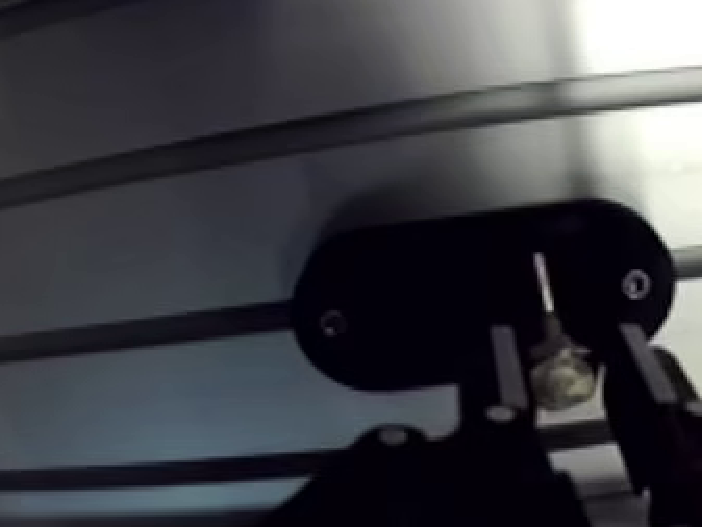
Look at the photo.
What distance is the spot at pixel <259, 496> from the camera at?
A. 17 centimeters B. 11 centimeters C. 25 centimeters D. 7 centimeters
C. 25 centimeters
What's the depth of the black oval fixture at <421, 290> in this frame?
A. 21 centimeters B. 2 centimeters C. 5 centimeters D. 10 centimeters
A. 21 centimeters
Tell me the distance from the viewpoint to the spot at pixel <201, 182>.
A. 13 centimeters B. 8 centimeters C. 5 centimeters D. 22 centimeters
D. 22 centimeters
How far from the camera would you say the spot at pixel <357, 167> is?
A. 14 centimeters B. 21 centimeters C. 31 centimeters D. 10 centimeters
B. 21 centimeters
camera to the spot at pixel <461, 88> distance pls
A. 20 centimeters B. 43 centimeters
A. 20 centimeters
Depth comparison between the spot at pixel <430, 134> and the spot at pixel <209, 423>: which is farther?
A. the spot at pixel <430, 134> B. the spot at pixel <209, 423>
B. the spot at pixel <209, 423>
